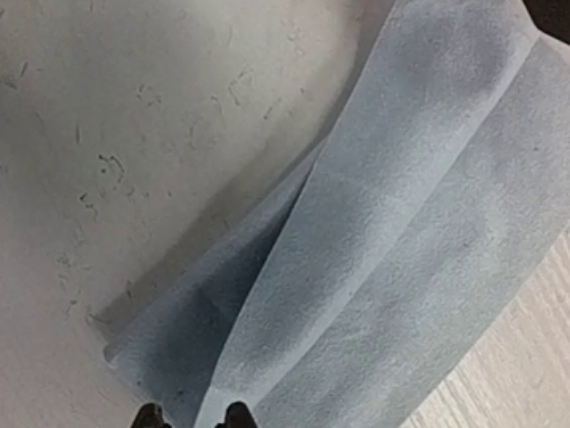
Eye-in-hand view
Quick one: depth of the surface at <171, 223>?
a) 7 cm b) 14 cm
b

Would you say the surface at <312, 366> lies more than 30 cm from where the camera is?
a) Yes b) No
b

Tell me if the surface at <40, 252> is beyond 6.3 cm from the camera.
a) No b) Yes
b

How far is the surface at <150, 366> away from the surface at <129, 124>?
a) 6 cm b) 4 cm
a

